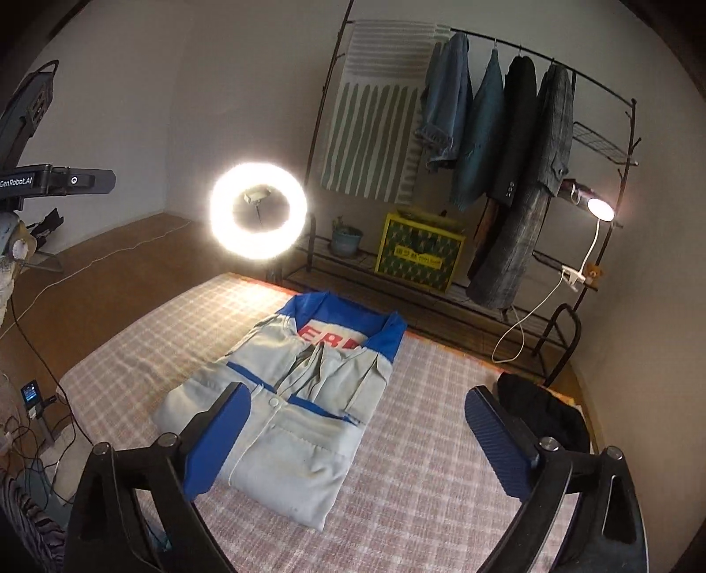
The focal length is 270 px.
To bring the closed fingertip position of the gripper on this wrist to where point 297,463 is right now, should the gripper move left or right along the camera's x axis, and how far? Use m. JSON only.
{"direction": "left", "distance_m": 0.086}

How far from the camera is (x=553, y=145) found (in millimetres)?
562

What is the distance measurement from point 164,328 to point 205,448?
0.620 m

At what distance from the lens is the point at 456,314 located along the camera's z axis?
141.9 cm

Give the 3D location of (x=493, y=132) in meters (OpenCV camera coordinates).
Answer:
(0.436, -0.551, 0.652)

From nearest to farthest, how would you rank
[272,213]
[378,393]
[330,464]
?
[330,464], [378,393], [272,213]

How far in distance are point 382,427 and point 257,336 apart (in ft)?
0.985

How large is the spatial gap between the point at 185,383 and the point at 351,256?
100.1 centimetres

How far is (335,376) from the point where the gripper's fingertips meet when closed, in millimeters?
383

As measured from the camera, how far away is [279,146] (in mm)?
1474

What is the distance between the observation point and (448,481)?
36.7cm

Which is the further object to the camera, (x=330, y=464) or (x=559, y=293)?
(x=559, y=293)

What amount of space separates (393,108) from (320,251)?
77.9 centimetres

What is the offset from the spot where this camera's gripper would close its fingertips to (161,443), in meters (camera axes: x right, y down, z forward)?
(-0.060, 0.005, -0.070)

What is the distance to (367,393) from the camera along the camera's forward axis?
1.581ft

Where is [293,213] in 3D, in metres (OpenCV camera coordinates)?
(-0.169, -0.252, 0.691)

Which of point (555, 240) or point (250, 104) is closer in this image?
point (555, 240)

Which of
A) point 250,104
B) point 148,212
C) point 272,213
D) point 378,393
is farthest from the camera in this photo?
point 148,212

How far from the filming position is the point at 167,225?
189.4cm

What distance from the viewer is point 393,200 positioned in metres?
1.103

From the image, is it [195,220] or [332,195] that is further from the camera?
[195,220]

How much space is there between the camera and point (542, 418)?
465 mm

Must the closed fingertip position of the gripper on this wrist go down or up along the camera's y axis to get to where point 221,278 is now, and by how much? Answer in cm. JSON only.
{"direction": "up", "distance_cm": 12.2}

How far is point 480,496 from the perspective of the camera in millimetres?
342

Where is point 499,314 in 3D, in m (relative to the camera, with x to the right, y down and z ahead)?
(0.675, 0.040, 1.151)

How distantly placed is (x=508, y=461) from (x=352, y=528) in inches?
12.61

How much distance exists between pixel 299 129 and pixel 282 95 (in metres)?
0.308
